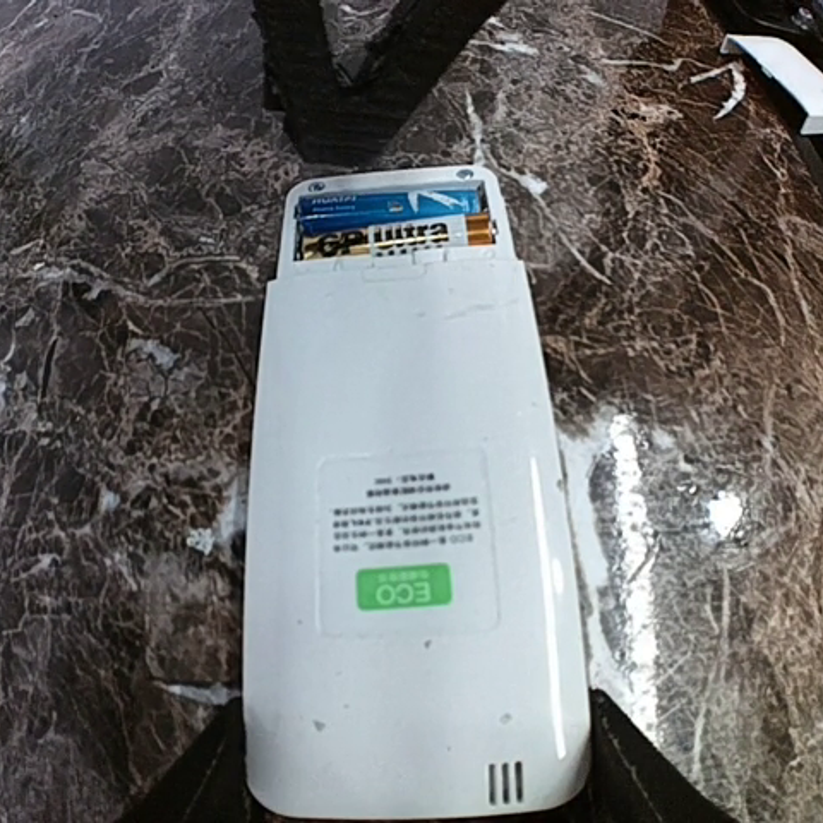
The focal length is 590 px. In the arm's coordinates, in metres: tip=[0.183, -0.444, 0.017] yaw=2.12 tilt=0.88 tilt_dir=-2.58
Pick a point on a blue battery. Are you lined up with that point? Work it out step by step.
Blue battery: pixel (323, 213)
Going straight down, the gripper lands at: (420, 725)
Error right in the picture ≈ -0.020 m
Error up in the picture ≈ 0.107 m
Picture right, in the arm's axes = (cos(yaw), sin(yaw)) = (cos(2.12), sin(2.12)) = (-0.522, 0.853)
Picture up, in the arm's axes = (-sin(yaw), cos(yaw)) = (-0.853, -0.522)
Move = error right × picture right + error up × picture up = -0.020 × (-0.522, 0.853) + 0.107 × (-0.853, -0.522) = (-0.081, -0.073) m
Goal = tip + move = (0.183, -0.444) + (-0.081, -0.073) = (0.102, -0.517) m
Length of the move = √((-0.081)² + (-0.073)²) = 0.109 m
Lined up (within 0.02 m)? 0.109 ≥ 0.02, so no
